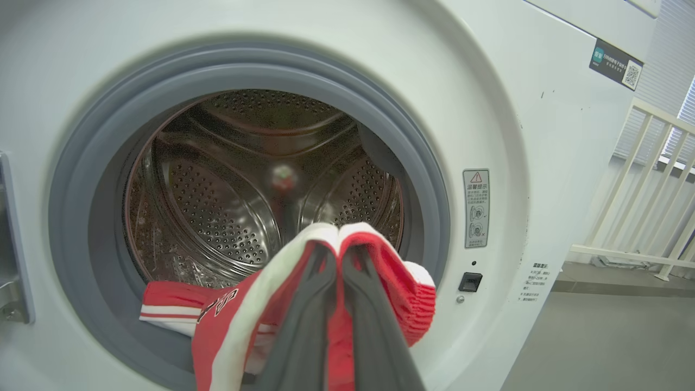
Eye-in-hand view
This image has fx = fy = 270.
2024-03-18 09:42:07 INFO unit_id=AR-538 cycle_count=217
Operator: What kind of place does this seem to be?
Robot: It is an indoor space with a grey floor, a white railing and a window with blinds in the background.
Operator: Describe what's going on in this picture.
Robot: Two dark gripper fingers are holding a red and white piece of clothing at the open door of a white front-loading washing machine. Part of the clothing rests on the lower edge of the opening, and the metal drum is visible behind it. A railing and a window with blinds can be seen off to the right.
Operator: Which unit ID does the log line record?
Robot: The log line records the unit ID AR-538.
Operator: For this image, is the grey gasket located at 429,178 less than 500 millimeters away from the camera? Answer yes or no.
Robot: Yes
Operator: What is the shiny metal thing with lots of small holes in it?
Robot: A washing machine drum
